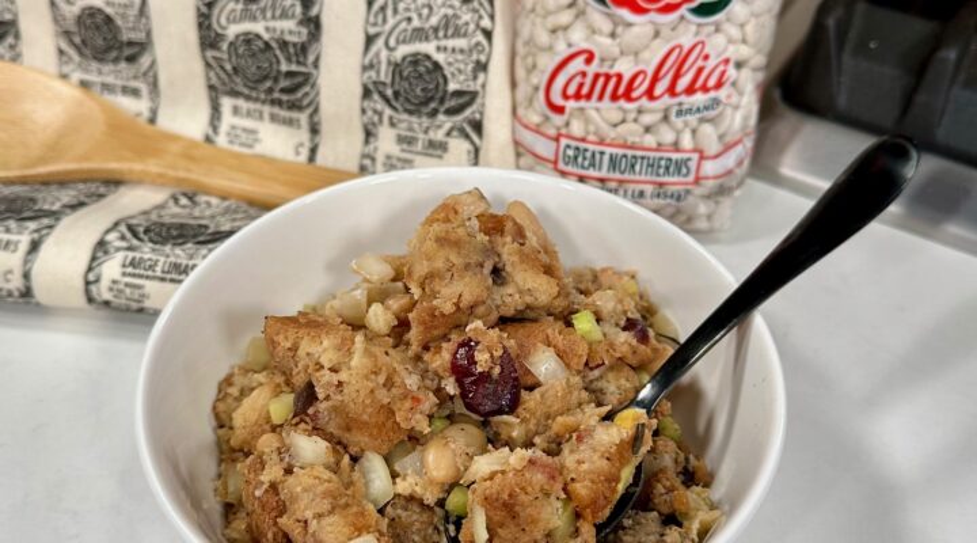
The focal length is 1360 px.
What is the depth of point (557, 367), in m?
0.337
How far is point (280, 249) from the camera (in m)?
0.373
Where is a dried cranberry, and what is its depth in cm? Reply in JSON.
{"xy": [485, 383], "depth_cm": 33.0}
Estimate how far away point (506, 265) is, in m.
0.350
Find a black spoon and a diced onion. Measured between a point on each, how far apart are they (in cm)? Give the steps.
Black spoon: at (784, 266), depth ≈ 34.1 cm
Diced onion: at (376, 478), depth ≈ 32.3 cm
Offset in the image plane ≈ 11.3 cm
Depth offset = 34.1 - 32.3 = 1.8 cm
Total distance = sqrt(offset in the image plane^2 + depth offset^2) = sqrt(11.3^2 + 1.8^2) = 11.4 cm
